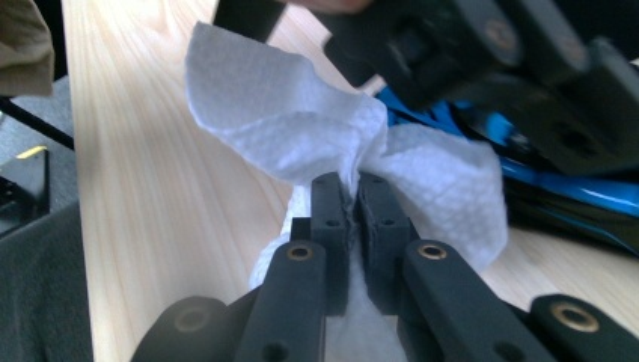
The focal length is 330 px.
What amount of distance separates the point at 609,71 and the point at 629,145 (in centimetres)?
1.8

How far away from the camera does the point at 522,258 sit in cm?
11.0

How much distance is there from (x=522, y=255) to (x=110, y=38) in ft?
0.946

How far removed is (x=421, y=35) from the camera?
0.056m

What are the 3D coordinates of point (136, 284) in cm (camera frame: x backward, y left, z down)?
(-13.2, 7.4, 4.2)

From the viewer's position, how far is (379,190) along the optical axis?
0.264ft

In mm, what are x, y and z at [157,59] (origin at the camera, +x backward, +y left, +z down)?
(-214, 106, -79)

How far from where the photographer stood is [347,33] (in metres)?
0.063

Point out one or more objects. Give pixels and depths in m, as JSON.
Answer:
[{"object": "car", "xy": [558, 187], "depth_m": 0.096}, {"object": "white wipe", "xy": [302, 127], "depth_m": 0.089}]

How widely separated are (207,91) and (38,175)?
145.0 centimetres

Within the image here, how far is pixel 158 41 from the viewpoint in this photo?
8.83 inches

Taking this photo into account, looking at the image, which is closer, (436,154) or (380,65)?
(380,65)

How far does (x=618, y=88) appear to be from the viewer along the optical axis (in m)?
0.065

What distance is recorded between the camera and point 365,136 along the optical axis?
90 millimetres

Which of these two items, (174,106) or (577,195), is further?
(174,106)

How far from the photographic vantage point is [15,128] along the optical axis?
4.406 ft

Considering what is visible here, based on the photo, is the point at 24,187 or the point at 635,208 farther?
the point at 24,187

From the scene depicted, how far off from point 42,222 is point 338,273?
28.2 centimetres
